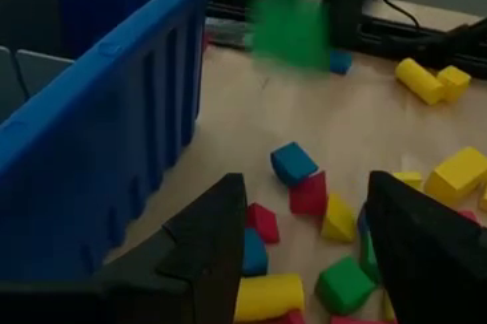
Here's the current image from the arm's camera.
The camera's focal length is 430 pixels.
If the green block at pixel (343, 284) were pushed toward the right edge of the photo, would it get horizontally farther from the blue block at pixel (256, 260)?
yes

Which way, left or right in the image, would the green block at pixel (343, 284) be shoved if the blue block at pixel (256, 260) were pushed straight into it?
right

